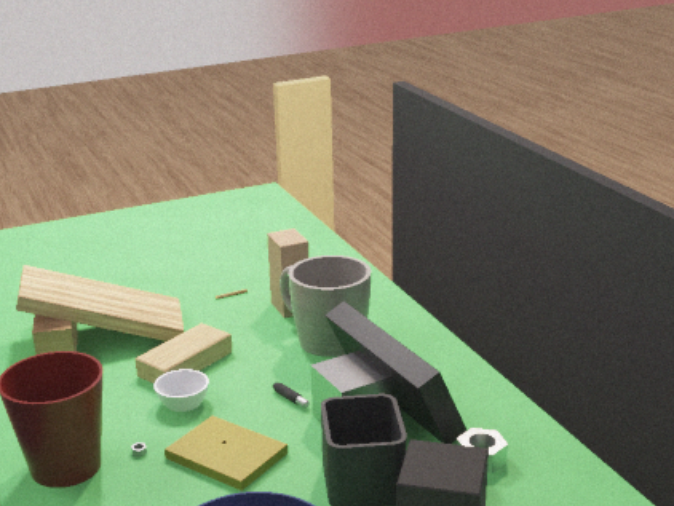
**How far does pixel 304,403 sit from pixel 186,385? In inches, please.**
5.0

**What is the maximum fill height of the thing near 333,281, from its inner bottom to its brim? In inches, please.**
3.0

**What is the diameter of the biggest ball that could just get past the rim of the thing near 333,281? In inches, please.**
3.1

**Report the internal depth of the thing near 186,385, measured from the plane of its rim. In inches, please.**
0.8

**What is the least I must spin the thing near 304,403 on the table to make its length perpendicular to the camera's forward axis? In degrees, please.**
49

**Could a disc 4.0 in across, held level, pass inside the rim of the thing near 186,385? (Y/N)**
N

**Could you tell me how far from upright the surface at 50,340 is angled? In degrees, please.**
0

